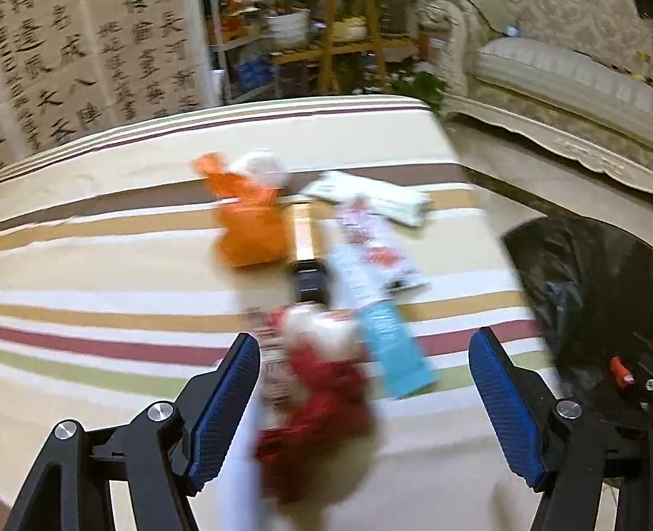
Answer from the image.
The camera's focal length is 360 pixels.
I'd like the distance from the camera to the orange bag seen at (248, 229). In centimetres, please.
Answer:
19.0 cm
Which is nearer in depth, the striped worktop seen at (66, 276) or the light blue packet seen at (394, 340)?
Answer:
The light blue packet
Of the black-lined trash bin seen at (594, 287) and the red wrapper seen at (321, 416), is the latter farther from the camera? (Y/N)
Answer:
N
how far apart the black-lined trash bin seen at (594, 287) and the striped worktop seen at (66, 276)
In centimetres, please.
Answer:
50.6 cm
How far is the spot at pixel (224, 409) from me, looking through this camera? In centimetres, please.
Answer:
8.7 cm
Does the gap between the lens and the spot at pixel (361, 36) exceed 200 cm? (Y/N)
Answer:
N
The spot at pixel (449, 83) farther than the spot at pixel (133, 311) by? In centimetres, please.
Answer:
122.5 cm
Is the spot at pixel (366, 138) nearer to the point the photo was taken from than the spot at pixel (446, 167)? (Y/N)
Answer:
N
